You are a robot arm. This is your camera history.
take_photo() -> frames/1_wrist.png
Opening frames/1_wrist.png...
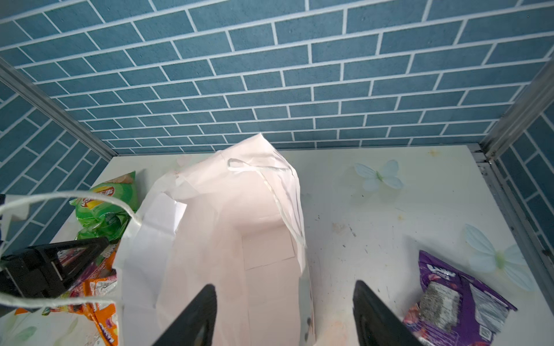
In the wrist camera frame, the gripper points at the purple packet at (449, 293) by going down.
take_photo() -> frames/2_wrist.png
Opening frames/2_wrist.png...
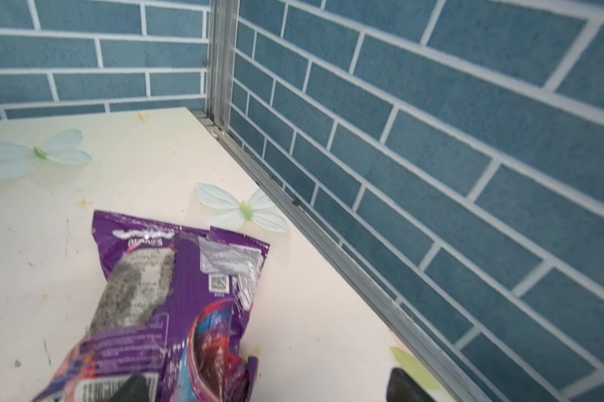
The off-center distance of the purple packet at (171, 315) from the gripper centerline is two inches left.
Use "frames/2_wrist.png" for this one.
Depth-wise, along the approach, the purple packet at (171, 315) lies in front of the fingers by two inches.
